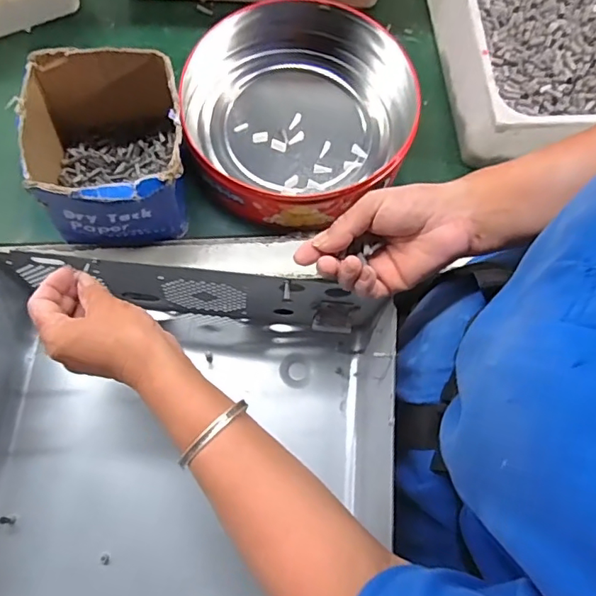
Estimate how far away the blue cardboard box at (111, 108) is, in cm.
49.4
